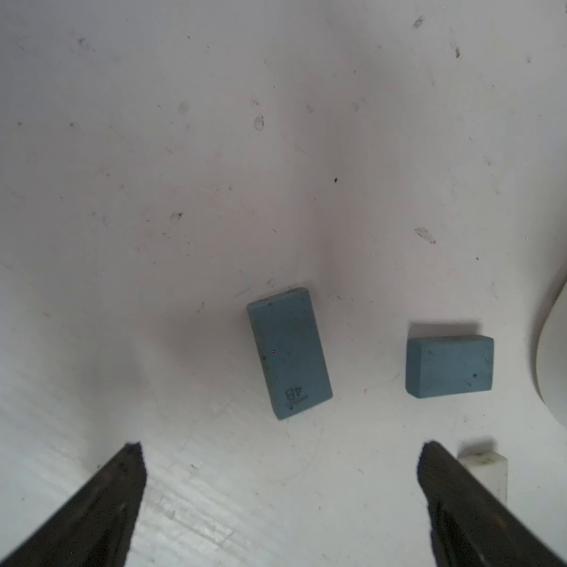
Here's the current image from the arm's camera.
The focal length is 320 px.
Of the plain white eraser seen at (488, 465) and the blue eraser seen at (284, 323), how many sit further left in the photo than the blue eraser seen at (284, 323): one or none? none
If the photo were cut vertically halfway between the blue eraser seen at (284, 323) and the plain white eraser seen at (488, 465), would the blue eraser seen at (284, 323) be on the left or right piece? left
